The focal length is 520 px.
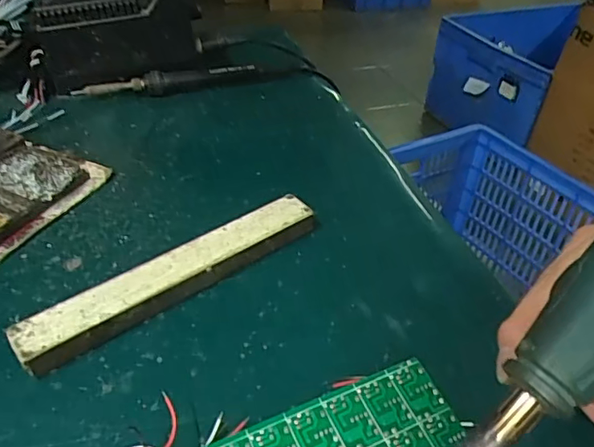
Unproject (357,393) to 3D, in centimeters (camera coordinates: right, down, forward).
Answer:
(3.0, 8.4, 25.7)

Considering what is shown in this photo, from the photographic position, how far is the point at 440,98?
5.619ft

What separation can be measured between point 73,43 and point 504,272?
1026 mm

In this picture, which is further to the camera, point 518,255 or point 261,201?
point 518,255

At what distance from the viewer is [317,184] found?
43.1 cm

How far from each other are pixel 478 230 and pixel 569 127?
0.418 meters

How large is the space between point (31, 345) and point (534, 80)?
5.235ft

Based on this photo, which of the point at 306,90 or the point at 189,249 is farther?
the point at 306,90

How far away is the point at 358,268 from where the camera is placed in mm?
357

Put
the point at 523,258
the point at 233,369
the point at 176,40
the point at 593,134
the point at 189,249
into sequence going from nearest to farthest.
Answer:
the point at 233,369 → the point at 189,249 → the point at 176,40 → the point at 523,258 → the point at 593,134

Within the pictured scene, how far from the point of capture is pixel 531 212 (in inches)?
42.22

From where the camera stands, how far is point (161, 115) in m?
0.492

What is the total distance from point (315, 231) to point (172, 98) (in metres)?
0.239

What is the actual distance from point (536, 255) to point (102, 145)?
3.107 feet

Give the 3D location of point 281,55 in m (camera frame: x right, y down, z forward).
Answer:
(-0.017, -0.181, 0.563)

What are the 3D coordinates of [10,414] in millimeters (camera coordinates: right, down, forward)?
(-145, 96, 264)

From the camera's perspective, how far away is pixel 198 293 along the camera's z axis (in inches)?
12.97

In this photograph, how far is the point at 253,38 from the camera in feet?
1.849

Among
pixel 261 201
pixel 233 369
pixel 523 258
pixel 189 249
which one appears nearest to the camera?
pixel 233 369

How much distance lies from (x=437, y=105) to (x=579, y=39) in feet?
1.625

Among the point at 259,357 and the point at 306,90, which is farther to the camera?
the point at 306,90

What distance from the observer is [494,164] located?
1104 millimetres

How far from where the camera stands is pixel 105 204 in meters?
0.393
